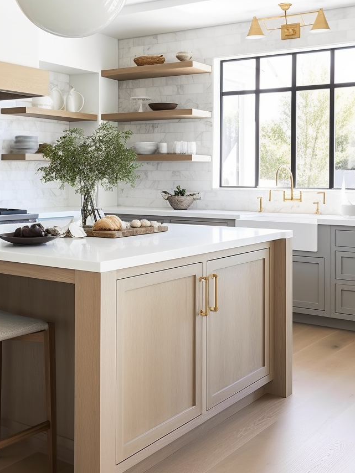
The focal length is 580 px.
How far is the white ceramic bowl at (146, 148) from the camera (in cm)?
609.8
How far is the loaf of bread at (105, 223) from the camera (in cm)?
278.7
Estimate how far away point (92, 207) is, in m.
3.037
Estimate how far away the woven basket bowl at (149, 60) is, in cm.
596.5
